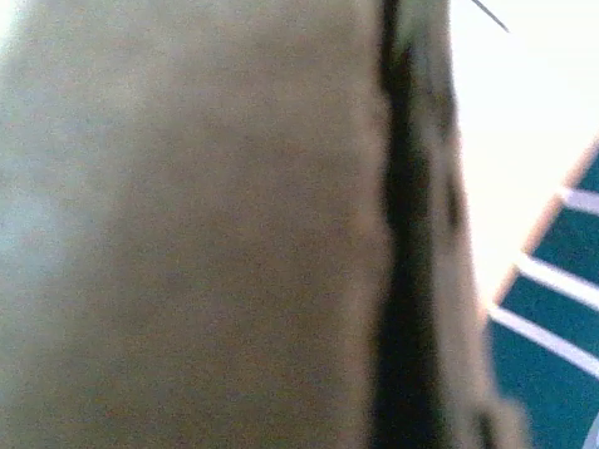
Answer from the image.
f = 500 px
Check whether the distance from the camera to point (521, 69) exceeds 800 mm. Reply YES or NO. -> NO
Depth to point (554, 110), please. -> 447 mm
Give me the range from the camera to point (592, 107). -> 429 mm
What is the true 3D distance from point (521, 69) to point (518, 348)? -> 262 mm
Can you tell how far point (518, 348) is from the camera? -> 478 mm
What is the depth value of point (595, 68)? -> 426 mm
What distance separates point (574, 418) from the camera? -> 453 mm
